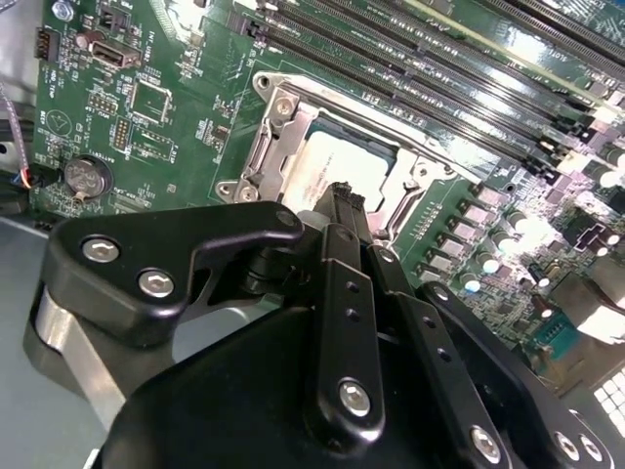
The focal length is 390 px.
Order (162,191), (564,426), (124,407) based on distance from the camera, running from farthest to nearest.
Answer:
(162,191) > (564,426) > (124,407)

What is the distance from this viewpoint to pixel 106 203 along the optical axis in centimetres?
20.4

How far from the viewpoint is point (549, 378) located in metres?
0.212

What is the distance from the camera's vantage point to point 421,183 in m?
0.182

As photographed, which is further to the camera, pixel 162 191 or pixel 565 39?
pixel 162 191

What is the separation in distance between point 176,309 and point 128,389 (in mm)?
15

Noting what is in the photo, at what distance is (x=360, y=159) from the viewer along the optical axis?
6.89 inches

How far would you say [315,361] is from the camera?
0.070m

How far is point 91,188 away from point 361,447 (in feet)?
0.611

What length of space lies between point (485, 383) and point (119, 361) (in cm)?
8.7

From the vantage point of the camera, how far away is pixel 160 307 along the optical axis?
2.72 inches

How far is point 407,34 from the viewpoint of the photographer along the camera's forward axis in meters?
0.154

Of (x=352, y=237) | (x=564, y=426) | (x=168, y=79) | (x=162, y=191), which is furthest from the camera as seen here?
(x=162, y=191)

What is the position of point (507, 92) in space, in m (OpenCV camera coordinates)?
(0.083, -0.059, 0.162)

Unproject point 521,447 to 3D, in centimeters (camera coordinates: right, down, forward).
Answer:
(4.6, 4.7, 8.4)

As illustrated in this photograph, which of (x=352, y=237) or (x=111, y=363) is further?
(x=352, y=237)

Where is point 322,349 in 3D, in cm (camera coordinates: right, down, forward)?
(0.2, 2.2, 7.2)

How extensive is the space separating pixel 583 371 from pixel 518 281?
57 millimetres

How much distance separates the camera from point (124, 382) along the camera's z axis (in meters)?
0.065

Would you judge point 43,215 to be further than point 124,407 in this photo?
Yes

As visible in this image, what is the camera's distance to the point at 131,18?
160 mm

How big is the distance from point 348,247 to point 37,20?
0.586 feet

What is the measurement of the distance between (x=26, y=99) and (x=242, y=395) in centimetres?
20.8
